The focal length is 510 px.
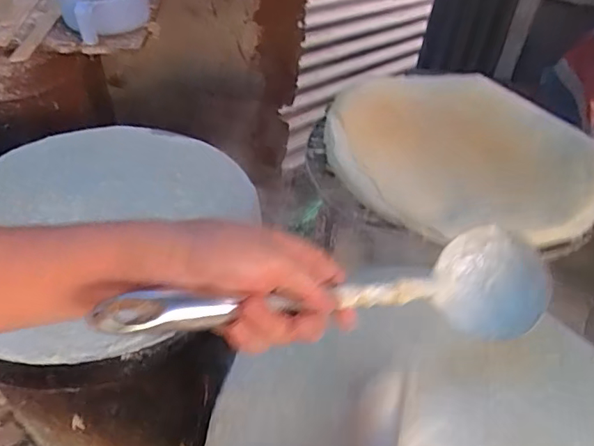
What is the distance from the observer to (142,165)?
73.5 centimetres

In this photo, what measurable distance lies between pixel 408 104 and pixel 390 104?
0.03 meters

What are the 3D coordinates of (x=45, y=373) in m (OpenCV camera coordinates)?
(-0.236, 0.141, 0.482)

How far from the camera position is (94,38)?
2.867ft

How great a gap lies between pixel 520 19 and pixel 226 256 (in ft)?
4.35

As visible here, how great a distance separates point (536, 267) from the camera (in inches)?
16.75

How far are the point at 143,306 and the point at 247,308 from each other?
0.06 metres

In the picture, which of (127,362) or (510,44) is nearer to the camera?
(127,362)

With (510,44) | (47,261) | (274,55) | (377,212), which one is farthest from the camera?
(510,44)

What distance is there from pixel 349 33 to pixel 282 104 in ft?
2.19

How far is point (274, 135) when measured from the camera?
1419 mm

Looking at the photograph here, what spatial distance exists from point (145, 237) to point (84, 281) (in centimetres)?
4.1

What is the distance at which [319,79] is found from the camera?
6.096ft

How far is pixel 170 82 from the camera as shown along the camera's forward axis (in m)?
1.36

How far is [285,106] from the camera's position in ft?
4.46

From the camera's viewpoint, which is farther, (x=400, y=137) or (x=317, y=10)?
(x=317, y=10)

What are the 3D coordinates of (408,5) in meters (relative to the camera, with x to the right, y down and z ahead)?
(0.440, -0.859, 2.031)

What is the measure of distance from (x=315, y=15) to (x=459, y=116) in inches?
47.93

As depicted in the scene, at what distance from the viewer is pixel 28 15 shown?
0.93m

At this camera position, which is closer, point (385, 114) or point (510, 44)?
point (385, 114)

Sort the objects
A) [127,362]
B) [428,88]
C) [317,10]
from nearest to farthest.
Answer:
[127,362]
[428,88]
[317,10]

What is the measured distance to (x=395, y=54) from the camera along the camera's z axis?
2060 mm

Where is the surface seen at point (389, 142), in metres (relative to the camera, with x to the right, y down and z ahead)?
(0.121, -0.105, 0.673)
